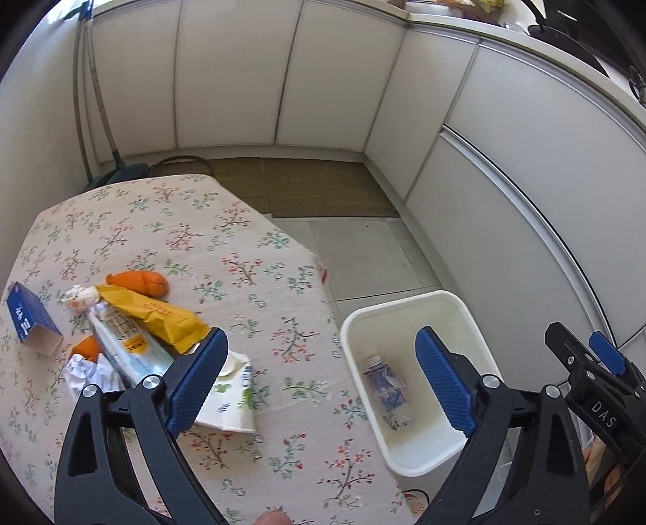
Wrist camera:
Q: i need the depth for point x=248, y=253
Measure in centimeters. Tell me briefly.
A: About 33.3cm from the camera.
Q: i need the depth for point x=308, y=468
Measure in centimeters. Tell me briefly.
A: About 18.0cm from the camera.
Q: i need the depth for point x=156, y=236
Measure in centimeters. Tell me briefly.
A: About 30.3cm from the camera.
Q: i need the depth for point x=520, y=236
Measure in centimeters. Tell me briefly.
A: About 42.0cm from the camera.
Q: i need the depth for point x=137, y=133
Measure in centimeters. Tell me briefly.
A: About 65.6cm from the camera.
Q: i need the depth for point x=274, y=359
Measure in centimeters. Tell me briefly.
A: About 24.8cm from the camera.
